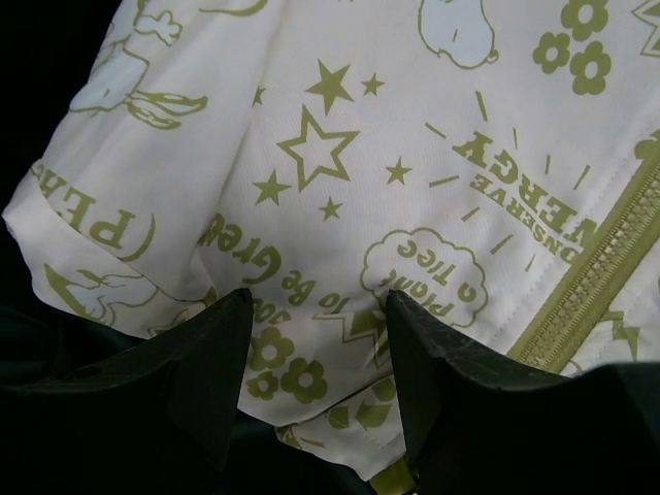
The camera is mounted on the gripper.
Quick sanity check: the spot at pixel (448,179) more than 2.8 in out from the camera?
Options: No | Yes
Yes
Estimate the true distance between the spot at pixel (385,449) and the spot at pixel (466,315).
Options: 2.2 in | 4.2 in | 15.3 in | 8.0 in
2.2 in
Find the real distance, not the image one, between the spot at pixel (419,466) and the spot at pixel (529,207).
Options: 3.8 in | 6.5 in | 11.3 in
3.8 in
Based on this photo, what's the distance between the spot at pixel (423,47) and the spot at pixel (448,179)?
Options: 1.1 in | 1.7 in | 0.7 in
1.7 in
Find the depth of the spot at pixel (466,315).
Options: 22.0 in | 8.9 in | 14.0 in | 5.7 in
5.7 in
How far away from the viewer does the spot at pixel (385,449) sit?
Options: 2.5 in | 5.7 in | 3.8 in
5.7 in
